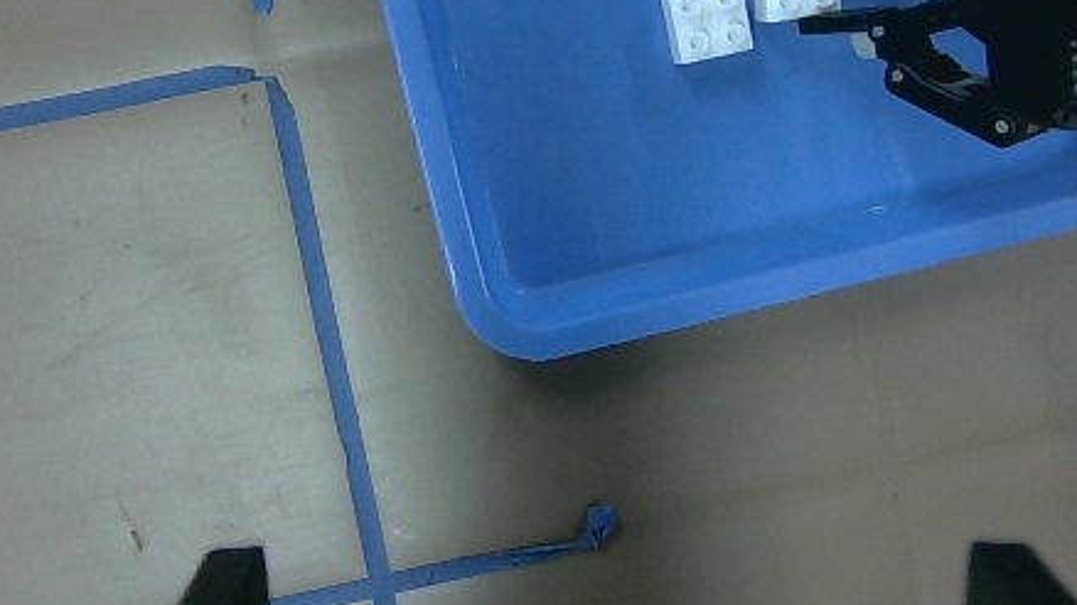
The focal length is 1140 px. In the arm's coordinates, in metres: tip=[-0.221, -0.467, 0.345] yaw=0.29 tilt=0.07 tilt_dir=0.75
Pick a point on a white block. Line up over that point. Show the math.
White block: at (706, 18)
Going straight down, the gripper lands at: (513, 218)
Offset right in the image ≈ 0.084 m
Offset up in the image ≈ 0.088 m
Image right, in the arm's axes = (cos(yaw), sin(yaw)) = (cos(0.29), sin(0.29)) = (0.958, 0.286)
Image up, in the arm's axes = (-sin(yaw), cos(yaw)) = (-0.286, 0.958)
Move = offset right · image right + offset up · image up = 0.084 · (0.958, 0.286) + 0.088 · (-0.286, 0.958) = (0.055, 0.108) m
Target = tip + move = (-0.221, -0.467) + (0.055, 0.108) = (-0.166, -0.359) m
Length of the move = √(0.055² + 0.108²) = 0.121 m
Already lined up (within 0.02 m)? 0.121 ≥ 0.02, so no
